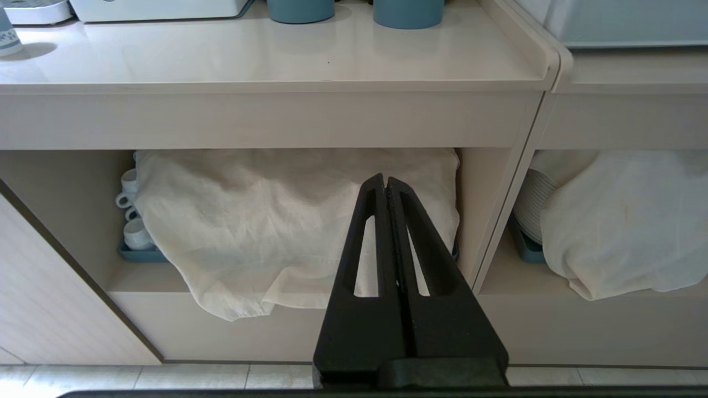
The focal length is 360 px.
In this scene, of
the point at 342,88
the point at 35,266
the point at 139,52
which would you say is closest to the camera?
the point at 342,88

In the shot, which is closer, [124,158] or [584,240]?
[584,240]

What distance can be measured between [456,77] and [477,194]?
296 millimetres

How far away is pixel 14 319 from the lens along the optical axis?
2.848 feet

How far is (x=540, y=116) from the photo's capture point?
48.9cm

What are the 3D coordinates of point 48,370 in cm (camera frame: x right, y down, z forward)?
(-92.6, 51.3, 106.6)

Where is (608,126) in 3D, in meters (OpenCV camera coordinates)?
(0.347, -0.101, 0.493)

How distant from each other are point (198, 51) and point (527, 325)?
91.7 cm

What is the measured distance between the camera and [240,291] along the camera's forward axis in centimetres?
80.5

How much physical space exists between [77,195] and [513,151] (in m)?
0.838

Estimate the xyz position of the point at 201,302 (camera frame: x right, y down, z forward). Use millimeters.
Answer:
(-345, 226, 792)

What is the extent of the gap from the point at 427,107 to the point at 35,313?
3.339 feet

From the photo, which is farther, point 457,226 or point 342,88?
point 457,226

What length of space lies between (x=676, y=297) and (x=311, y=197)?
2.742ft

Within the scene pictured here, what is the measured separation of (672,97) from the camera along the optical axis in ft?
1.505

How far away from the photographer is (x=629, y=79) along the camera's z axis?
0.452m

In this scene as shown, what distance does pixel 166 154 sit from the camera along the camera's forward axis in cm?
80.6

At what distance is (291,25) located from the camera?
0.616m

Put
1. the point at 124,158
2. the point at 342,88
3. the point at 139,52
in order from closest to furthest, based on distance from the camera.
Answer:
the point at 342,88, the point at 139,52, the point at 124,158

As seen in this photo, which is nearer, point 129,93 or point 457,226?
point 129,93

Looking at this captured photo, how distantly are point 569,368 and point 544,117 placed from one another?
0.896 m

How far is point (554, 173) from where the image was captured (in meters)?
0.740

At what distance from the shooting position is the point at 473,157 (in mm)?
703
